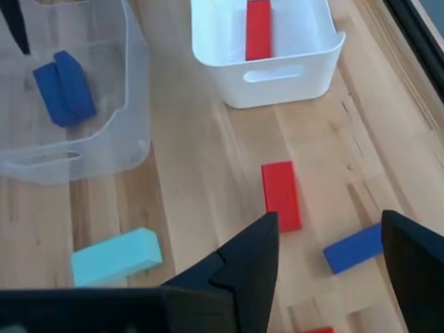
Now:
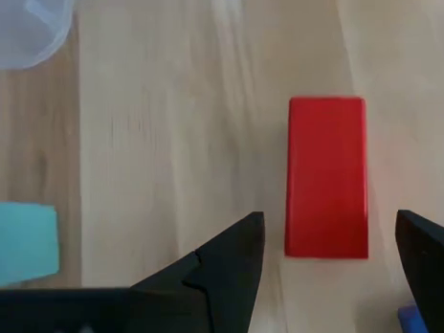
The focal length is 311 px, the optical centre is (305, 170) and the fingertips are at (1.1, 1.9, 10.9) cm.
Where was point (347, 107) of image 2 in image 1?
[286, 166]
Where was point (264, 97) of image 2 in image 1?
[249, 166]
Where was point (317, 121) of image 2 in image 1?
[274, 173]
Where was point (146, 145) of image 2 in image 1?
[196, 198]
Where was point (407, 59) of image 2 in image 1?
[312, 140]
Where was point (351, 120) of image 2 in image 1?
[288, 171]
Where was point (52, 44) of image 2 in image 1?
[143, 156]
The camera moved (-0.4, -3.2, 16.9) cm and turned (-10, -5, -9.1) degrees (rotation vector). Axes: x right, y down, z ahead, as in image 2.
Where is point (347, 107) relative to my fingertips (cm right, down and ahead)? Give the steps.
In image 1: (286, 166)
Lens distortion: small
Corrected for the turn = (286, 166) rotated by (10, 5, 9.1) degrees = (318, 110)
Shift in x = 318 - 347 = -29 px
Pixels from centre = 318 - 305 = 13 px
Depth = (focal length · move right - pixels from centre · move ahead) / shift = (311 · (-0.4) - 13 · 16.9) / (-29) = (-124.4 - 219.7) / (-29) = -344.1 / (-29) = 11.9 cm
Right of the camera = (x - centre x) · depth / focal length = (347 - 305) · 11.9 / 311 = 1.6 cm
Down from the camera = (y - centre y) · depth / focal length = (107 - 170) · 11.9 / 311 = -2.4 cm
Offset = (right, down, depth) - fingertips = (1.6, -2.4, 11.9) - (1.1, 1.9, 10.9) = (0.5, -4.3, 1.0) cm
Is that point where the fingertips would close? no
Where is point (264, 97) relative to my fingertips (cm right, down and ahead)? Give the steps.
In image 1: (249, 166)
Lens distortion: small, but the shift is too small to rely on once the turn is undone
Estimated depth ≈ 15.1 cm
Right of the camera = (x - centre x) · depth / focal length = (264 - 305) · 15.1 / 311 = -2.0 cm
Down from the camera = (y - centre y) · depth / focal length = (97 - 170) · 15.1 / 311 = -3.5 cm
Offset = (right, down, depth) - fingertips = (-2.0, -3.5, 15.1) - (1.1, 1.9, 10.9) = (-3.1, -5.4, 4.2) cm
Is that point where the fingertips would close? no
